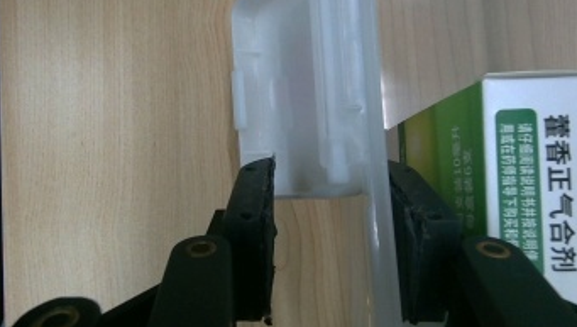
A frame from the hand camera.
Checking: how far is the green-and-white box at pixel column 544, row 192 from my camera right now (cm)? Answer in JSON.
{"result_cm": 7.8}
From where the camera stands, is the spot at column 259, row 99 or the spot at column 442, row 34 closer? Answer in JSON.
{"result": "spot at column 259, row 99"}
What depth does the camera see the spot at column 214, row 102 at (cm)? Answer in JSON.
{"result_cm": 17.6}
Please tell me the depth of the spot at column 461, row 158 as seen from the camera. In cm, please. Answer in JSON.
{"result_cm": 9.0}
